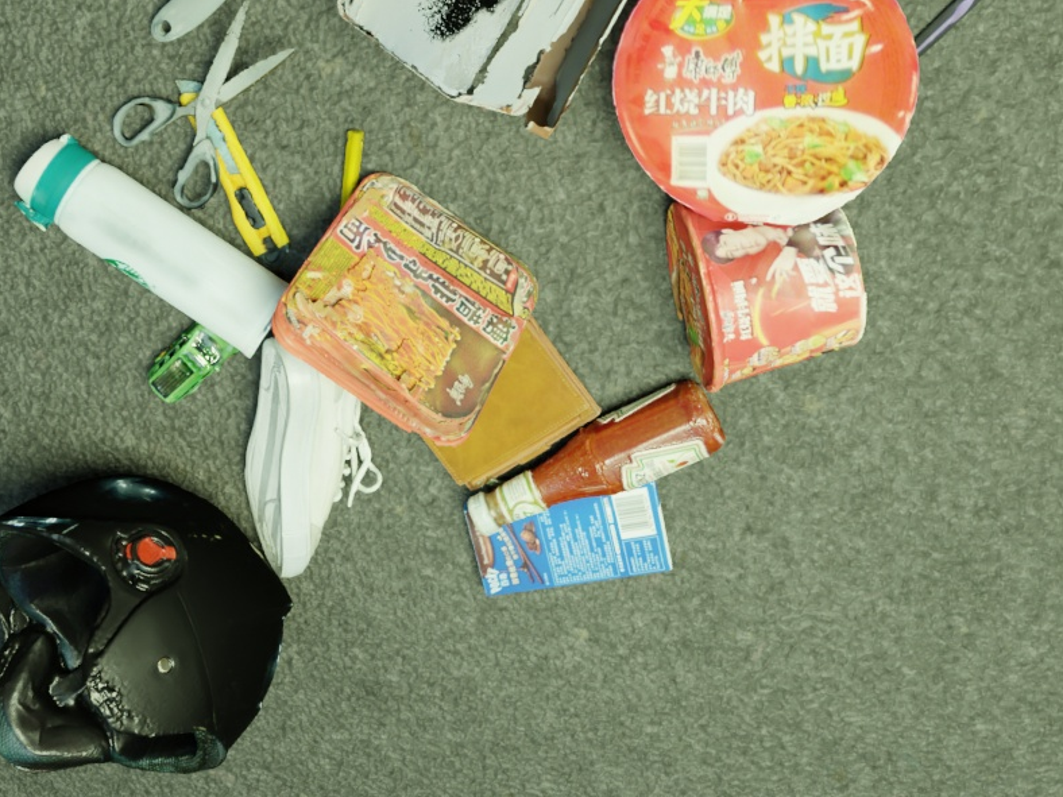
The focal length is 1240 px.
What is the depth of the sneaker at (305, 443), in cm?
100.3
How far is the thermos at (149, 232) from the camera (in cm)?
95.9
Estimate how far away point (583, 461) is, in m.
0.940
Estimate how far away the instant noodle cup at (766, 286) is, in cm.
87.1
